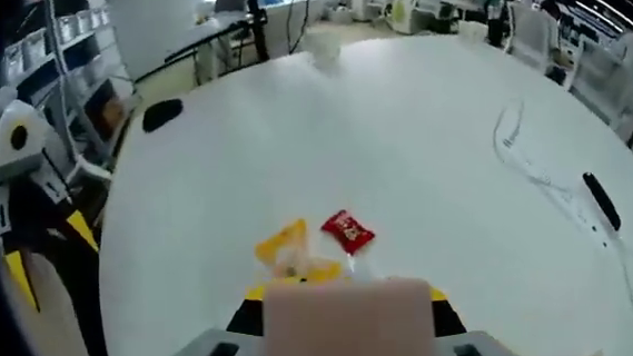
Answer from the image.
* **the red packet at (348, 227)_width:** 0.9 inches
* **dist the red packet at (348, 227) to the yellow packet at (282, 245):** 2.3 inches
